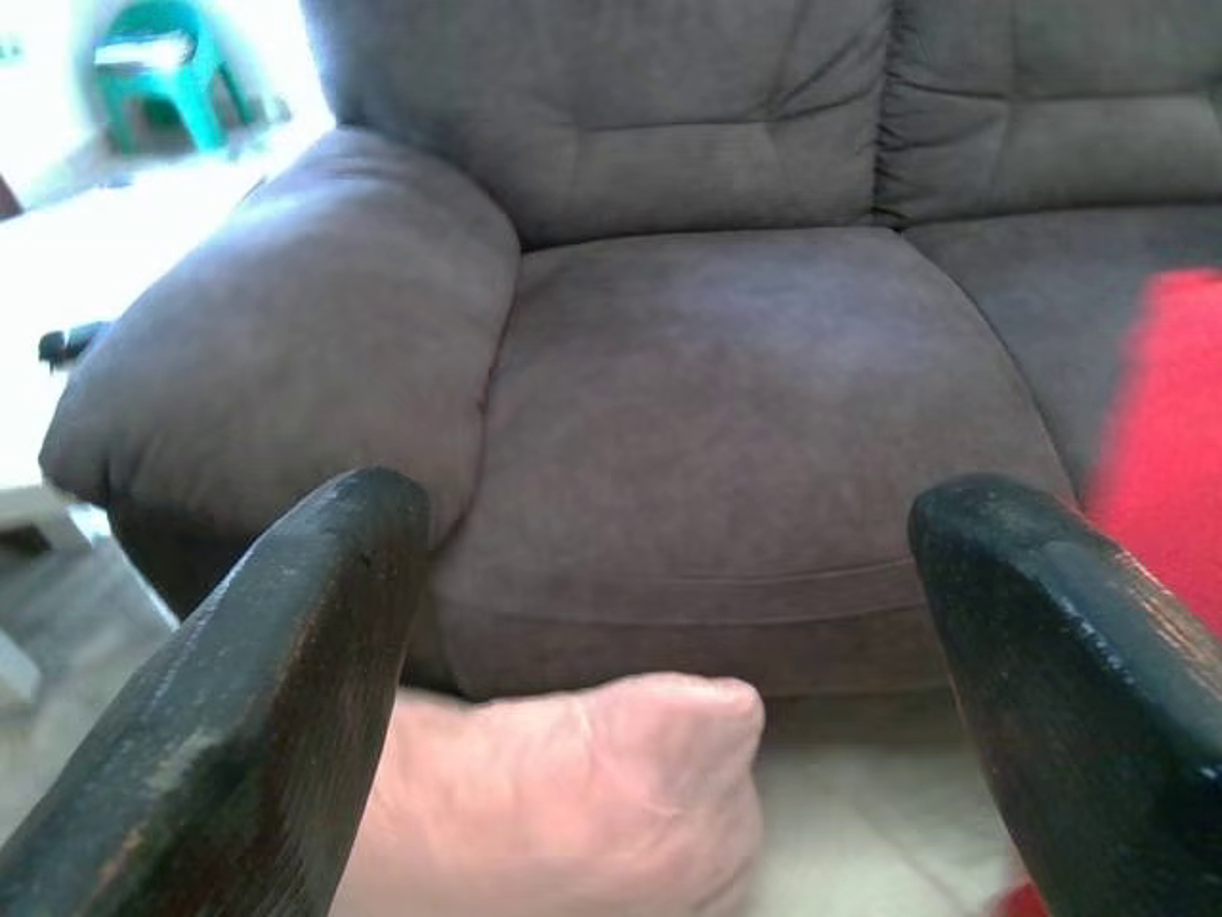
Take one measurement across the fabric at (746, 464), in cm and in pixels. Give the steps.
True size ≈ 43.4 cm
Edge pixels: (483, 474), (1052, 453)
Size in pixels = sqrt((1052 - 483)^2 + (474 - 453)^2) = 569 px
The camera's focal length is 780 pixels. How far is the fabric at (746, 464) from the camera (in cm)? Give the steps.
Depth = focal length * true size / size in pixels = 780 * 43.4 / 569 = 59.5 cm
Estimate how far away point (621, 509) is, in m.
0.562
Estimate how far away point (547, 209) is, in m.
0.887
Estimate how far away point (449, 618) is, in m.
0.570
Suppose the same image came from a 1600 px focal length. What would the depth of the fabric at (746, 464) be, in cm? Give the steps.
Depth = focal length * true size / size in pixels = 1600 * 43.4 / 569 = 122.0 cm
